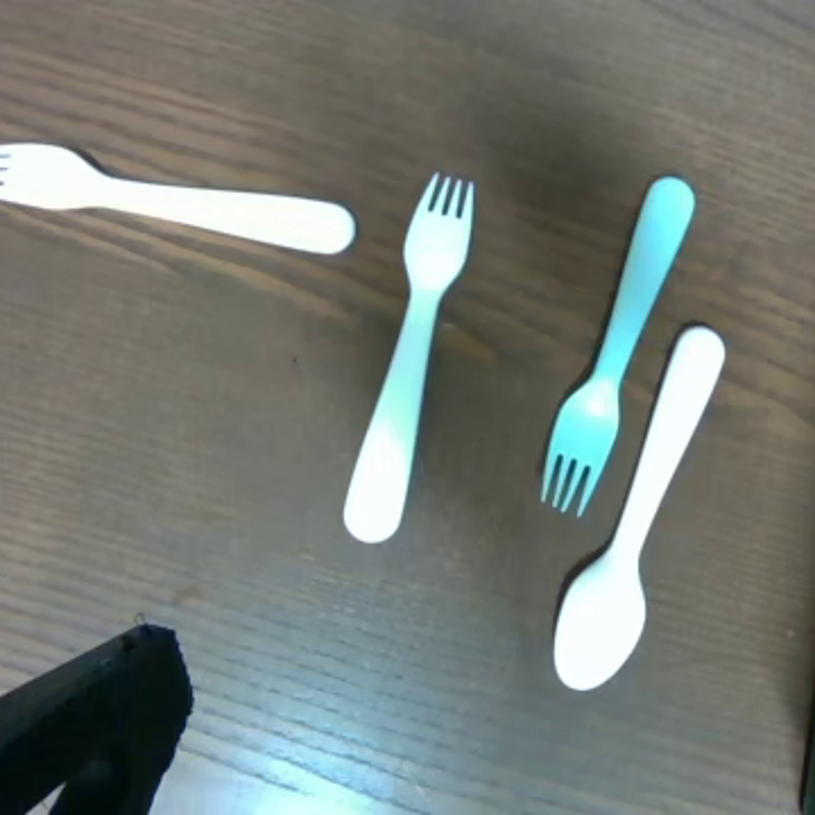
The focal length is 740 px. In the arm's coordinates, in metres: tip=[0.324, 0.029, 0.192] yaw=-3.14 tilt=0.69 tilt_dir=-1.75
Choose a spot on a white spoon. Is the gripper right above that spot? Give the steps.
White spoon: pixel (601, 612)
Going straight down, the gripper lands at: (440, 602)
Gap right in the picture: about 0.063 m
Gap up in the picture: about -0.003 m
Picture right, in the arm's axes = (cos(yaw), sin(yaw)) = (cos(-3.14), sin(-3.14)) = (-1.000, -0.002)
Picture up, in the arm's axes = (-sin(yaw), cos(yaw)) = (0.002, -1.000)
Move = gap right * picture right + gap up * picture up = 0.063 * (-1.000, -0.002) + (-0.003) * (0.002, -1.000) = (-0.063, 0.003) m
New position = tip + move = (0.324, 0.029) + (-0.063, 0.003) = (0.261, 0.032) m
Distance to move = sqrt((-0.063)^2 + 0.003^2) = 0.063 m
Lined up (within 0.02 m)? 0.063 >= 0.02, so no
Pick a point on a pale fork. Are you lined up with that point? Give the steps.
Pale fork: pixel (435, 245)
Going straight down, the gripper lands at: (440, 602)
Gap right in the picture: about -0.008 m
Gap up in the picture: about 0.147 m
Picture right, in the arm's axes = (cos(yaw), sin(yaw)) = (cos(-3.14), sin(-3.14)) = (-1.000, -0.002)
Picture up, in the arm's axes = (-sin(yaw), cos(yaw)) = (0.002, -1.000)
Move = gap right * picture right + gap up * picture up = -0.008 * (-1.000, -0.002) + 0.147 * (0.002, -1.000) = (0.008, -0.147) m
New position = tip + move = (0.324, 0.029) + (0.008, -0.147) = (0.332, -0.118) m
Distance to move = sqrt(0.008^2 + (-0.147)^2) = 0.147 m
Lined up (within 0.02 m)? 0.147 >= 0.02, so no
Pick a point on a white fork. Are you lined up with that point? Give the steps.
White fork: pixel (44, 177)
Going straight down, the gripper lands at: (440, 602)
Gap right in the picture: about -0.168 m
Gap up in the picture: about 0.167 m
Picture right, in the arm's axes = (cos(yaw), sin(yaw)) = (cos(-3.14), sin(-3.14)) = (-1.000, -0.002)
Picture up, in the arm's axes = (-sin(yaw), cos(yaw)) = (0.002, -1.000)
Move = gap right * picture right + gap up * picture up = -0.168 * (-1.000, -0.002) + 0.167 * (0.002, -1.000) = (0.168, -0.167) m
New position = tip + move = (0.324, 0.029) + (0.168, -0.167) = (0.492, -0.138) m
Distance to move = sqrt(0.168^2 + (-0.167)^2) = 0.237 m
Lined up (within 0.02 m)? 0.237 >= 0.02, so no
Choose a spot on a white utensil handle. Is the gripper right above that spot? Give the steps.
White utensil handle: pixel (698, 361)
Going straight down, the gripper lands at: (440, 602)
Gap right in the picture: about 0.107 m
Gap up in the picture: about 0.103 m
Picture right, in the arm's axes = (cos(yaw), sin(yaw)) = (cos(-3.14), sin(-3.14)) = (-1.000, -0.002)
Picture up, in the arm's axes = (-sin(yaw), cos(yaw)) = (0.002, -1.000)
Move = gap right * picture right + gap up * picture up = 0.107 * (-1.000, -0.002) + 0.103 * (0.002, -1.000) = (-0.107, -0.103) m
New position = tip + move = (0.324, 0.029) + (-0.107, -0.103) = (0.217, -0.074) m
Distance to move = sqrt((-0.107)^2 + (-0.103)^2) = 0.149 m
Lined up (within 0.02 m)? 0.149 >= 0.02, so no
